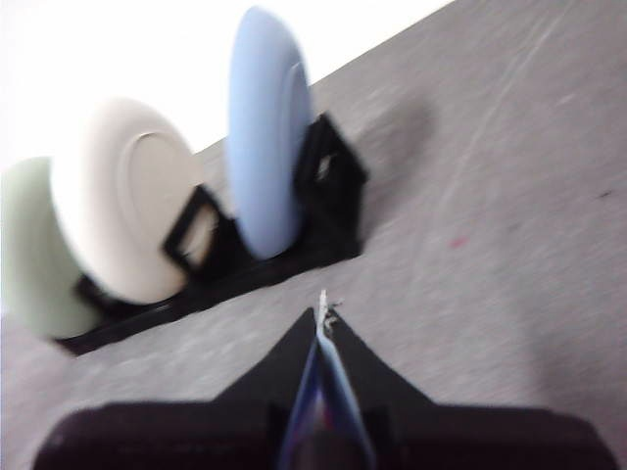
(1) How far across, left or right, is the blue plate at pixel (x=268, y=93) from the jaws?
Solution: Close to 3.4 centimeters left.
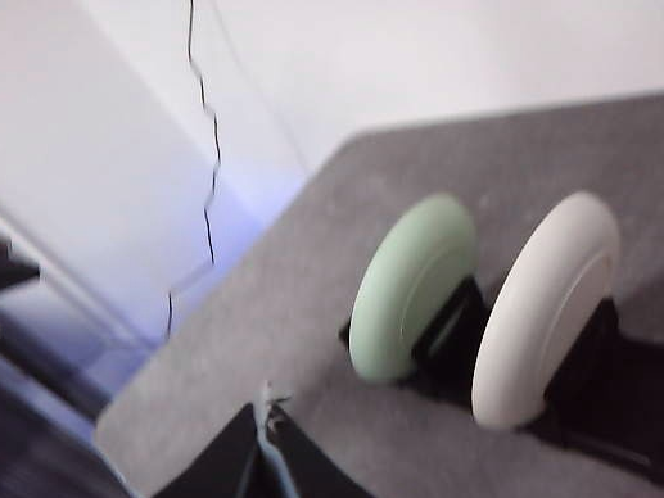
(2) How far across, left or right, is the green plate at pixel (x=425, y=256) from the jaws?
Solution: Close to 14.5 centimeters right.
